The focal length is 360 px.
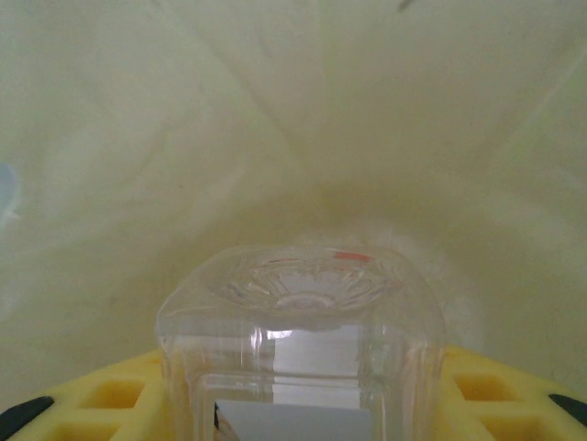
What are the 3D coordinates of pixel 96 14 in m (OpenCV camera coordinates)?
(-0.047, -0.049, 0.084)

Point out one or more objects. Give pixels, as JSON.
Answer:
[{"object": "clear bottle", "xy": [303, 331]}]

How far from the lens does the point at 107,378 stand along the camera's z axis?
71mm

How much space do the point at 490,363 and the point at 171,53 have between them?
0.11m

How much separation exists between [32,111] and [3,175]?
0.02 meters

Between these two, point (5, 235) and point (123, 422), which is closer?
point (123, 422)

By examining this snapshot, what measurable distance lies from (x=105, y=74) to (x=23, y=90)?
0.064 ft

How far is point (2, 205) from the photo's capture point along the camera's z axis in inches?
4.21

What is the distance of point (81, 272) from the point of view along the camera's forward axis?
144 millimetres

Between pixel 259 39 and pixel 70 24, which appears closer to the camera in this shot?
pixel 70 24

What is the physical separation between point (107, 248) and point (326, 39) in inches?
4.59

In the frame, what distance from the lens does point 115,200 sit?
13.6 cm

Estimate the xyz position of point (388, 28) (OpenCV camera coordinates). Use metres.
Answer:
(0.028, -0.057, 0.105)

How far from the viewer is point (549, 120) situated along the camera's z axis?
0.12m

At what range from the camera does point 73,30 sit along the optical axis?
0.09 m

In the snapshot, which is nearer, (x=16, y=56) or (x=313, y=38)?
(x=16, y=56)

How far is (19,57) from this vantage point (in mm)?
83

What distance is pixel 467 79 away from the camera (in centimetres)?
11.6
